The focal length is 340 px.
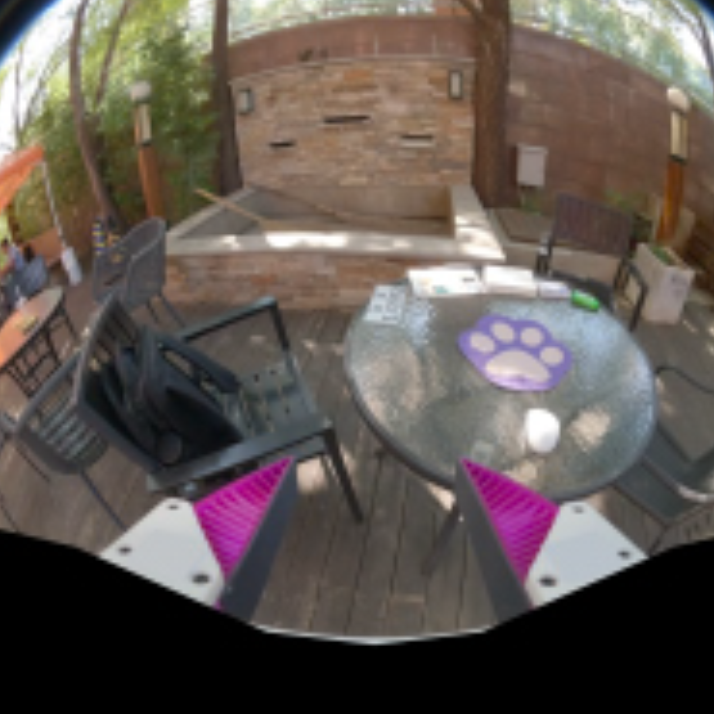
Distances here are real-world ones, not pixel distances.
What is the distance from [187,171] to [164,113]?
2.486 ft

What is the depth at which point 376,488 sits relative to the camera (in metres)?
1.25

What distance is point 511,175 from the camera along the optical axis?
118.88 inches

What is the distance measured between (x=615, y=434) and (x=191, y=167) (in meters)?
3.88

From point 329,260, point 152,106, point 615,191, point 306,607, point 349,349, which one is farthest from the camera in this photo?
point 615,191

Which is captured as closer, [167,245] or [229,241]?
[229,241]

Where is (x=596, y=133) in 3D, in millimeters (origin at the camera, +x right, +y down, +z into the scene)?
(2622, -2446, 2343)

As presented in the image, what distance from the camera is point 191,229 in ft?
8.36

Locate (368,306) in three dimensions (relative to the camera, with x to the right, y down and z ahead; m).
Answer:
(0.030, -0.132, 0.882)

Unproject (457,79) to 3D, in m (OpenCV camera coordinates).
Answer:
(0.908, -2.597, 2.242)

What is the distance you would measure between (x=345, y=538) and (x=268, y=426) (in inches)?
19.87

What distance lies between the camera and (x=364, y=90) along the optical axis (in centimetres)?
257.0

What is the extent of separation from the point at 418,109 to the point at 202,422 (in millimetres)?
3331

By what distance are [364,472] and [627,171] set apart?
421.6cm

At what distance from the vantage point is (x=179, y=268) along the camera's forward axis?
2.22 metres

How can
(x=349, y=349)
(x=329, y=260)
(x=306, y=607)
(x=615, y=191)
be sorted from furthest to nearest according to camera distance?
(x=615, y=191) > (x=329, y=260) > (x=306, y=607) > (x=349, y=349)

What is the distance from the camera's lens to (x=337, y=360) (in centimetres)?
181.8

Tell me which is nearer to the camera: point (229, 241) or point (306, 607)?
point (306, 607)

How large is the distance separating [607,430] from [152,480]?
0.98 m

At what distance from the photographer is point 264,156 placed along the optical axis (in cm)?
325.5

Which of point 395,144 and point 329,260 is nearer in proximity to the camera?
point 329,260

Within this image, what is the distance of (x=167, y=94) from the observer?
2139mm

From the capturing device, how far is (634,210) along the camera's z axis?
2.73 meters
